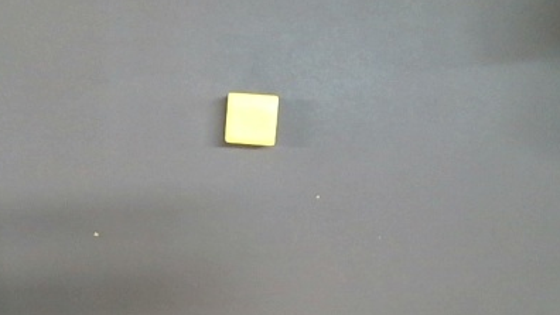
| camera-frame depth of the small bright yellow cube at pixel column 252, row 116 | 56.0 cm |
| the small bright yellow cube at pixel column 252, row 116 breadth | 5.2 cm |
